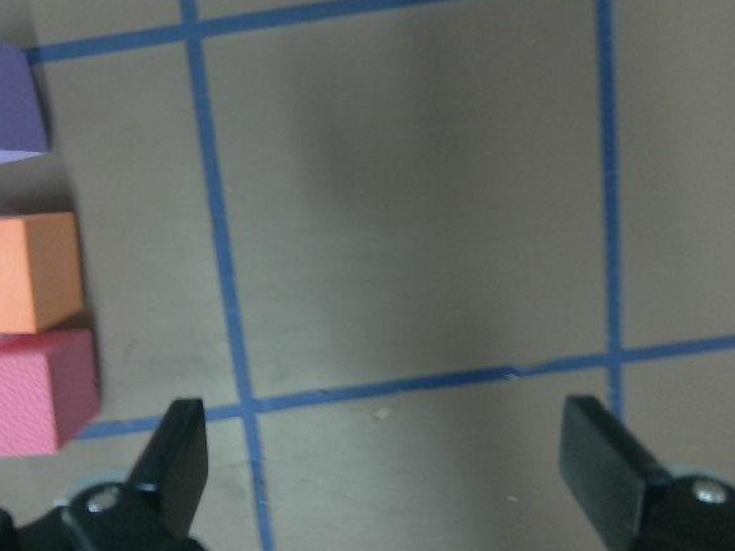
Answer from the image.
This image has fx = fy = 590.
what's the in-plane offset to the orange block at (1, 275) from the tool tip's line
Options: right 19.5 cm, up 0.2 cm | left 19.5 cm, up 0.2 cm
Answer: left 19.5 cm, up 0.2 cm
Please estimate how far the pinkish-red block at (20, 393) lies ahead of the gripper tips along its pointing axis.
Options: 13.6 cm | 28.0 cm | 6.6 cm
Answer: 13.6 cm
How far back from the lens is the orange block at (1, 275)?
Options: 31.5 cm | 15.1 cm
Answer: 31.5 cm
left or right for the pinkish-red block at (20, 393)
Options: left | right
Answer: left
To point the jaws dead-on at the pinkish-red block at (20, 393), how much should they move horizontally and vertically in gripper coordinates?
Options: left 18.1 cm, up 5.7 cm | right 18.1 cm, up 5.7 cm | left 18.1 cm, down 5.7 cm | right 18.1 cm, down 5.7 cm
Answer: left 18.1 cm, down 5.7 cm
